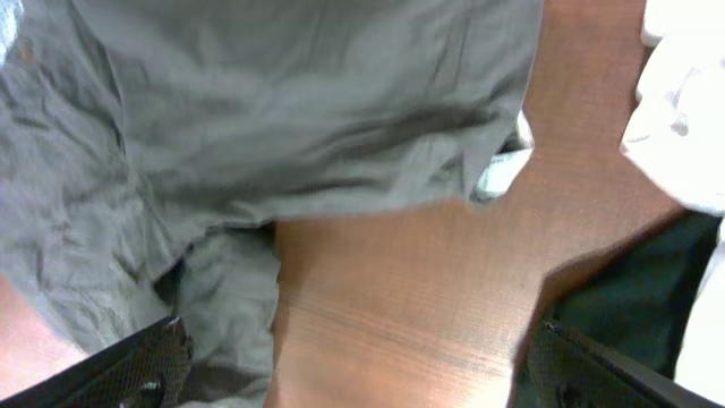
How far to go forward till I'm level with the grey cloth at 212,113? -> Roughly 243 millimeters.
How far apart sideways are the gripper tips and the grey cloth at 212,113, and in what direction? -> Left 127 millimeters.
